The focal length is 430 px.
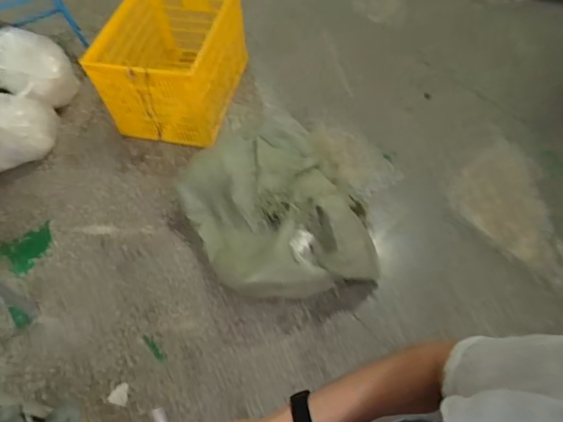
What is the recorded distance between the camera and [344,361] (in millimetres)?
1406

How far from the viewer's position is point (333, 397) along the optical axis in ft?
1.56

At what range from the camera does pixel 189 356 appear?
4.725 feet

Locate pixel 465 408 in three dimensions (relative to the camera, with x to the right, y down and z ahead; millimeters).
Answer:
(136, 145, 313)

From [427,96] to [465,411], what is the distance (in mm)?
2072

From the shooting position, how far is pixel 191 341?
1.47 metres

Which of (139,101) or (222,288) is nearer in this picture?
(222,288)

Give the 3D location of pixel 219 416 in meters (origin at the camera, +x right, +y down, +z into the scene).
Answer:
(-0.197, 0.653, 1.353)

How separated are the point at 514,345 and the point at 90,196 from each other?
5.915ft

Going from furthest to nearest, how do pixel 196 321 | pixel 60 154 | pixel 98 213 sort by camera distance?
pixel 60 154 → pixel 98 213 → pixel 196 321

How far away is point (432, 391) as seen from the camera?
0.43 meters

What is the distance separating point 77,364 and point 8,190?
940mm

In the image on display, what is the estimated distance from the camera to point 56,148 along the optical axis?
2.02m

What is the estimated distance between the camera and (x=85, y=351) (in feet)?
4.86

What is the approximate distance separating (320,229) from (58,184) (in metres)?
1.28

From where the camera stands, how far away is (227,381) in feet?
4.55

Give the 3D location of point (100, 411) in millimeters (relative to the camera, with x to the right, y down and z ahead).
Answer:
(-578, 640, 1360)

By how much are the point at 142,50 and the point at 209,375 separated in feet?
5.30

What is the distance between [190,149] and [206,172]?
1.587ft

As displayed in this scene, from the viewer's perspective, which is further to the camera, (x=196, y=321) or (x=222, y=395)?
(x=196, y=321)

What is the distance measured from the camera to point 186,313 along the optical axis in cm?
153.2

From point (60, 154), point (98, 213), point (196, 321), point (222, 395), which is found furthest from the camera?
point (60, 154)

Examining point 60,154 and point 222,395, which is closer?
point 222,395
